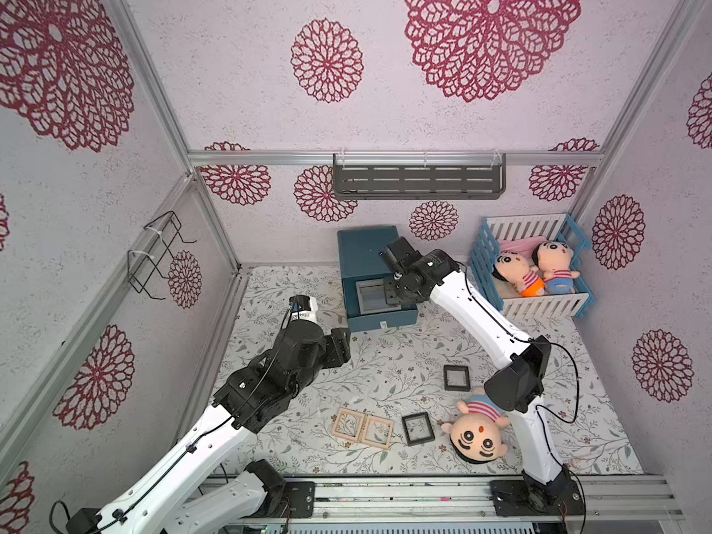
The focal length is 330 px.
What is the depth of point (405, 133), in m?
0.917
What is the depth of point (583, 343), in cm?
101.2
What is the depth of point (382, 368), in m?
0.971
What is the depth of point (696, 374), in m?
0.710
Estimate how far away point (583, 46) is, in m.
0.765
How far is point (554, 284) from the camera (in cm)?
102.9
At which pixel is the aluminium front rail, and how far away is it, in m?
(340, 501), 0.767 m
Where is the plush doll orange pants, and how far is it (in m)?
(511, 268), 1.051 m
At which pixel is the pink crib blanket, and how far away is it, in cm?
(528, 245), 115.4 cm
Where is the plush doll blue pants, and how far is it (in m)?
(553, 258), 1.039 m
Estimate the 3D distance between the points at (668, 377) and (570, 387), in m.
0.221
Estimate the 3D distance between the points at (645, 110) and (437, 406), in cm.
92.5
